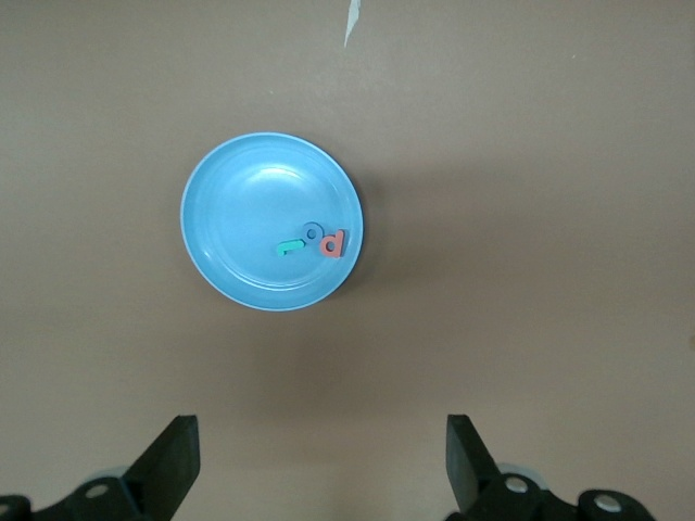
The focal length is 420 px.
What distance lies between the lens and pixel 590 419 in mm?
552

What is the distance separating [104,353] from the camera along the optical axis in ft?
1.75

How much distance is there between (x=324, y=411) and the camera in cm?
55.4

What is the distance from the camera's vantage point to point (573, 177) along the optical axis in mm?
458

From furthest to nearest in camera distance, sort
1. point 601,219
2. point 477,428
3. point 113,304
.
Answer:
point 477,428
point 113,304
point 601,219

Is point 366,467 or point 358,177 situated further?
point 366,467

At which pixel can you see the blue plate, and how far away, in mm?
(244, 206), 470 mm

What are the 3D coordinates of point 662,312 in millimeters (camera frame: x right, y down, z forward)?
(378, 57, 505)

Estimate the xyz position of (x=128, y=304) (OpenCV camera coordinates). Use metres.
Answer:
(-0.273, 0.048, 0.514)

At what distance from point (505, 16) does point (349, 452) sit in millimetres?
549

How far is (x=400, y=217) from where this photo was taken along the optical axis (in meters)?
0.47

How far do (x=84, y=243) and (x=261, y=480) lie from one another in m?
0.39

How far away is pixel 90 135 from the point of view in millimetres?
453

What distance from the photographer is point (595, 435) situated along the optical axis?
1.835 ft

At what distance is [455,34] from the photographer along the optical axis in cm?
41.7

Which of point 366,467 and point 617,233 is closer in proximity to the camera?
point 617,233

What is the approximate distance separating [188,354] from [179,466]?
430 millimetres

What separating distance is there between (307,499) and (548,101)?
598mm
